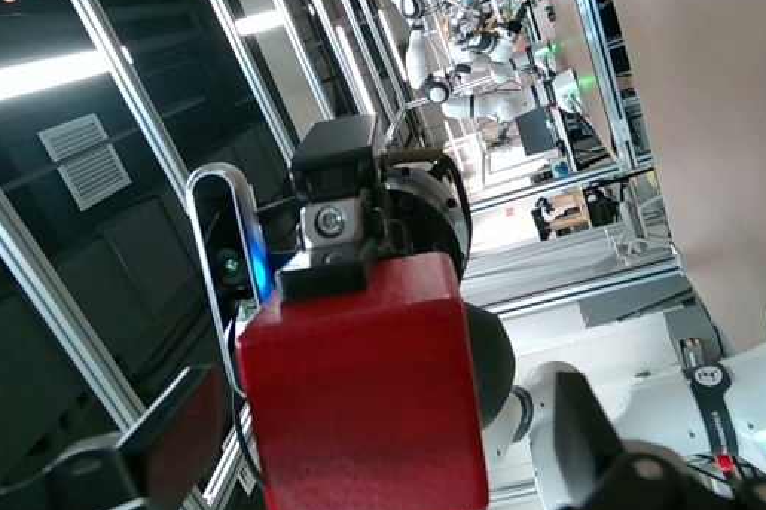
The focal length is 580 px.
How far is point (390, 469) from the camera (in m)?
0.161
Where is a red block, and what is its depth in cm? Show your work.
Position in the image: (357, 379)
Opposite edges: (253, 418), (473, 379)
Apparent size = sqrt((473 - 253)^2 + (418 - 379)^2) = 223 px
Actual size: about 6.3 cm
Distance from the camera = focal length * actual size / apparent size = 580 * 6.3 / 223 = 16.4 cm
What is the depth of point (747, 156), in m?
0.728
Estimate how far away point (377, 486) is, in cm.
16.2
